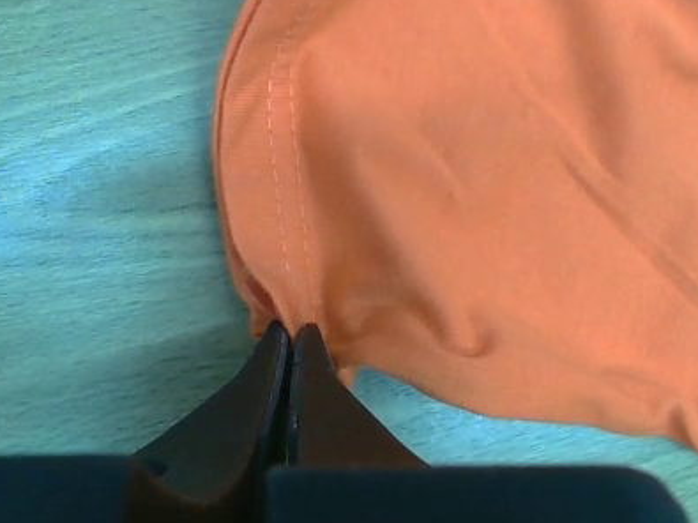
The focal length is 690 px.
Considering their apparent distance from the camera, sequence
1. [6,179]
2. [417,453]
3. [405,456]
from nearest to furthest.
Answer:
1. [405,456]
2. [6,179]
3. [417,453]

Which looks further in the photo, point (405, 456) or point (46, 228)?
point (46, 228)

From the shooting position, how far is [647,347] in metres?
0.174

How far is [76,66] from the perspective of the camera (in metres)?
0.145

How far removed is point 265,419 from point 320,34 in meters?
0.095

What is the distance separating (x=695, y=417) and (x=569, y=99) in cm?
8.5

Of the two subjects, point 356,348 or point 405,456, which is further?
point 356,348

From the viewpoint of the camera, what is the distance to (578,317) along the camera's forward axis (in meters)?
0.170

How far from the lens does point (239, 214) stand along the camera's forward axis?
152 millimetres

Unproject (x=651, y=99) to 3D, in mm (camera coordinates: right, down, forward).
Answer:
(73, -39, 168)

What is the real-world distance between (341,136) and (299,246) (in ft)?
0.086

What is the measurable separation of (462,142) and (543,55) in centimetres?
2.9

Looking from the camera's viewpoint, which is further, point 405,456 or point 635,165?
point 635,165

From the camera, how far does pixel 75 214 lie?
0.483ft

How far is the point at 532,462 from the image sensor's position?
0.180 m

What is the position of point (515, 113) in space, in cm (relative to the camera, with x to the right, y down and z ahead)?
(3.9, -3.5, 16.4)

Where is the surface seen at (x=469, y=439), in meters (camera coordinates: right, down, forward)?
(0.029, 0.043, 0.170)

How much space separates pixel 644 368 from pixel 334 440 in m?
0.116

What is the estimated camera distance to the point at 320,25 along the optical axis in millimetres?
155

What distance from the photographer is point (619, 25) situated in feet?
0.539

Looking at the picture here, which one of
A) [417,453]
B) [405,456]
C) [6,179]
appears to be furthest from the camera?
[417,453]

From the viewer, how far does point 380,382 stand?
0.542 ft

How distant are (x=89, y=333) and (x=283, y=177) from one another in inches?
2.16
